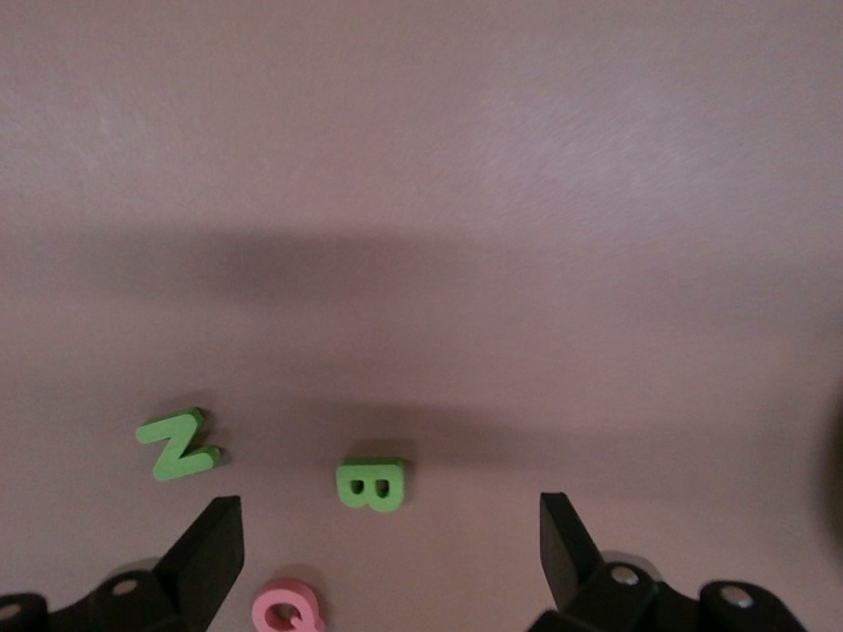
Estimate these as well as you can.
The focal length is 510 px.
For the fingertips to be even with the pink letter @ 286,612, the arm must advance 8.2 cm.
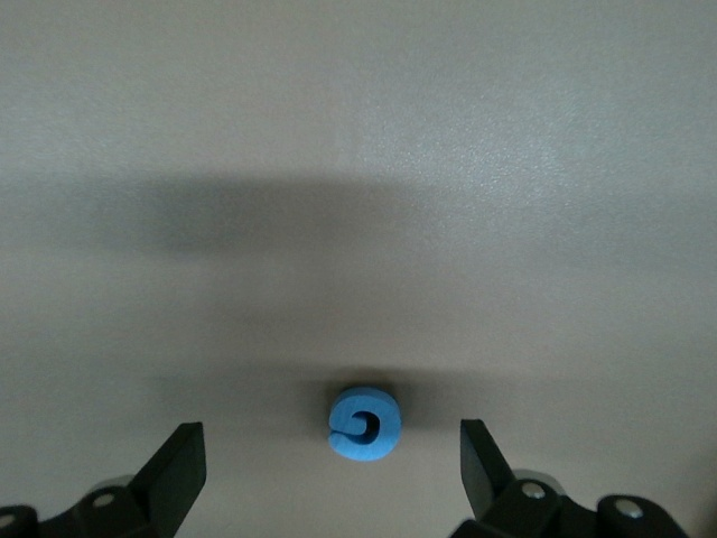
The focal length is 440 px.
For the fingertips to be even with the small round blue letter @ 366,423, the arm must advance 1.5 cm.
